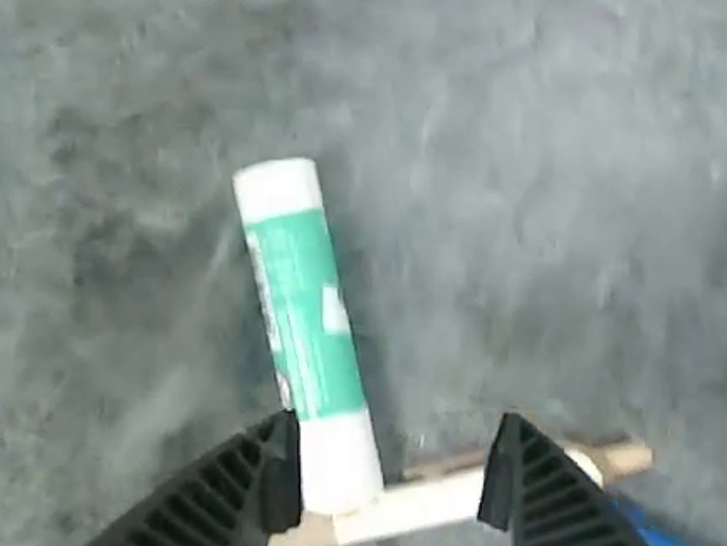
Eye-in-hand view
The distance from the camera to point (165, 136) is 8 inches.
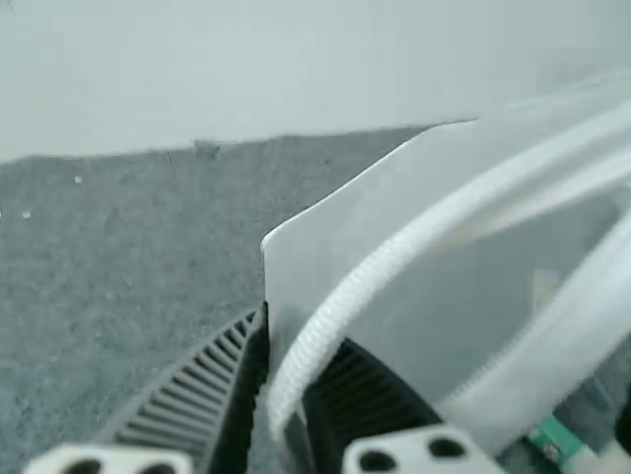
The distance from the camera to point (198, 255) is 15 inches.
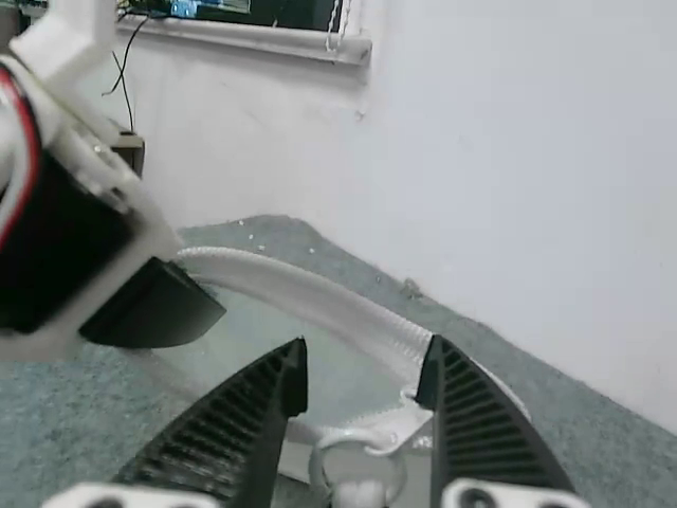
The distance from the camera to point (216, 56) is 33 inches.
